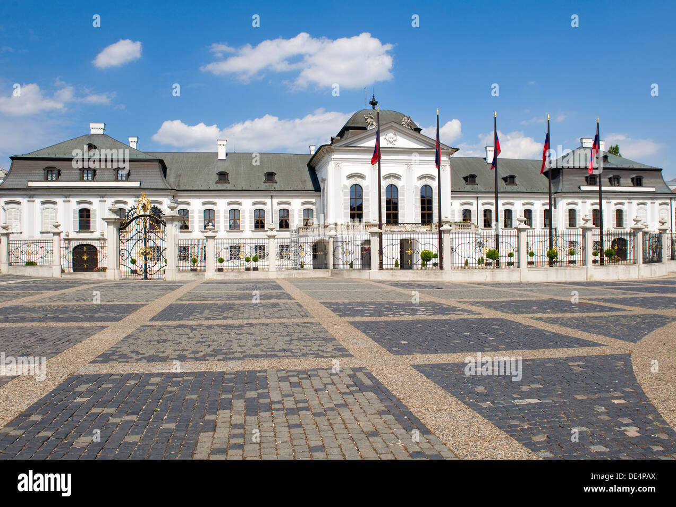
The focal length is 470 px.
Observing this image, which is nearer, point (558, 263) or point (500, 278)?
point (500, 278)

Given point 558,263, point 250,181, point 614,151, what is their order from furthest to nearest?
point 614,151 > point 250,181 > point 558,263

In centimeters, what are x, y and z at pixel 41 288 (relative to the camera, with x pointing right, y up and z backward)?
(-1036, -123, -1646)

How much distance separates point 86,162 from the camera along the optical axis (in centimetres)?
4133

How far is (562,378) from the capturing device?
537cm

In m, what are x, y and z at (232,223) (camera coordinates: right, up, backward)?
(-10.03, 2.86, -44.81)

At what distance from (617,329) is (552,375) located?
387 centimetres

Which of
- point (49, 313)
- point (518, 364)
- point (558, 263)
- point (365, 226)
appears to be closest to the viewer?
point (518, 364)

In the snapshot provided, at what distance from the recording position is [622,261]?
2458 centimetres

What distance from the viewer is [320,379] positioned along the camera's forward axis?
17.4 ft

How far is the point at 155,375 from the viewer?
5.41 metres

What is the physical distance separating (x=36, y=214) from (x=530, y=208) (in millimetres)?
46638

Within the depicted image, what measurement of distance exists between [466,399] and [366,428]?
4.16 feet

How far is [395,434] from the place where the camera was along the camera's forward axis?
12.3 feet

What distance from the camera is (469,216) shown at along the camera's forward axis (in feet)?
158

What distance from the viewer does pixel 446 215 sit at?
4263 cm

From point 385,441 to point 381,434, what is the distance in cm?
14

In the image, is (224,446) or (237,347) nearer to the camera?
(224,446)

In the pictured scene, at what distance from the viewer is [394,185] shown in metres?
41.5

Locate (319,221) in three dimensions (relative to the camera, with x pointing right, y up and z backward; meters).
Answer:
(-1.79, 2.99, -44.56)

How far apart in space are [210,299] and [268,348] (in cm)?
706

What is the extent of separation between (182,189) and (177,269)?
77.7 feet

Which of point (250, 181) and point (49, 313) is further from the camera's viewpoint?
point (250, 181)
